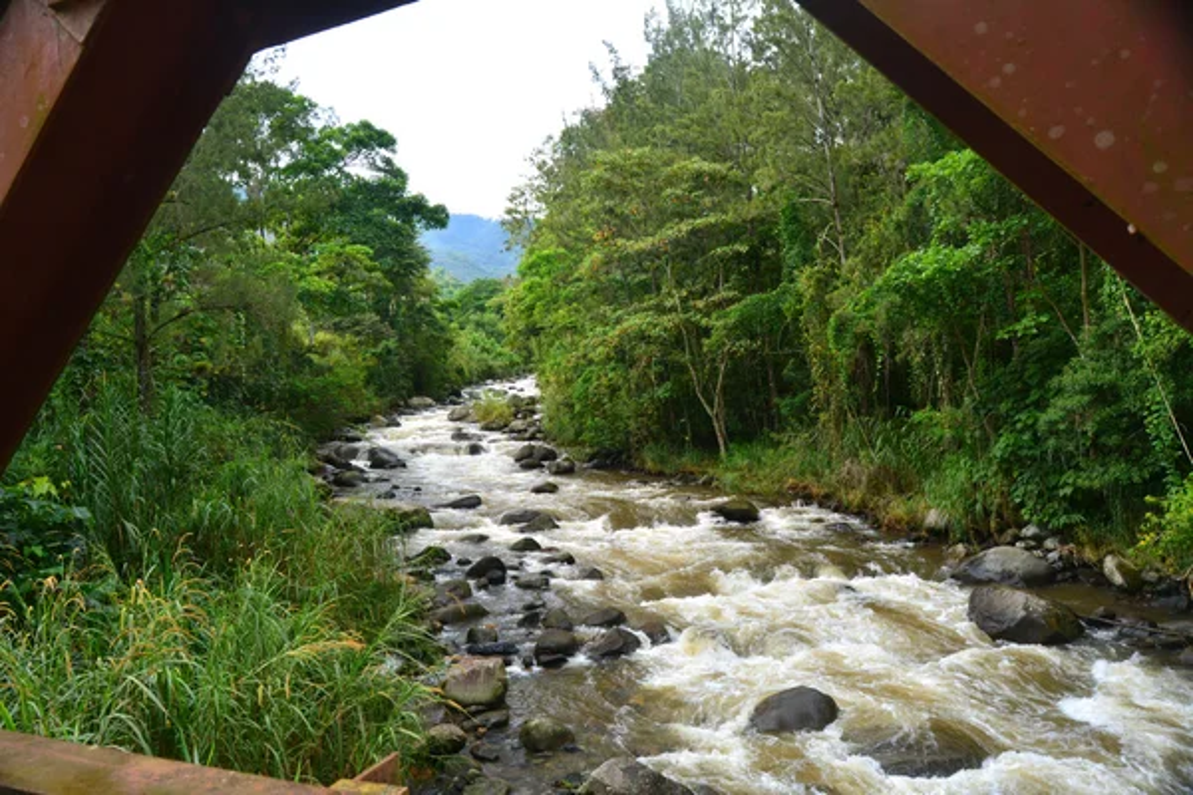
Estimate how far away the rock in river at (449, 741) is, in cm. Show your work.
Opposite edges: (425, 738), (468, 738)
True size ≈ 27.5 cm
Size in pixels = 468 - 425 = 43 px
Focal length ≈ 760 px
Depth = focal length × true size / size in pixels = 760 × 27.5 / 43 = 486.0 cm
